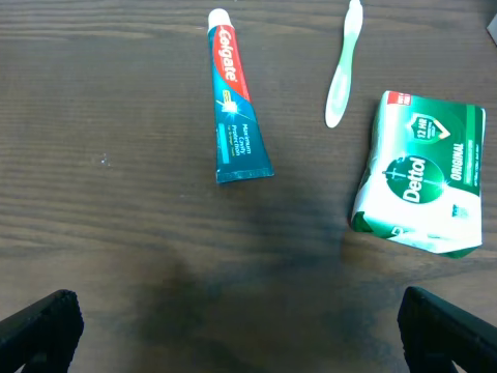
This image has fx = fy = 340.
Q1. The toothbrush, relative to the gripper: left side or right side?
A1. right

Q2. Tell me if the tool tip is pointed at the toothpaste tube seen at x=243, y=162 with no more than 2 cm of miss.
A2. Yes

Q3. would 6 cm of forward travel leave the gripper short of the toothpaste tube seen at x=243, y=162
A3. Yes

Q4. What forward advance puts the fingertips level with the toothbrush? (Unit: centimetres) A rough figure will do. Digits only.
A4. 16

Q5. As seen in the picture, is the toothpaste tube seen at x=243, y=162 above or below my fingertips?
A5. Above

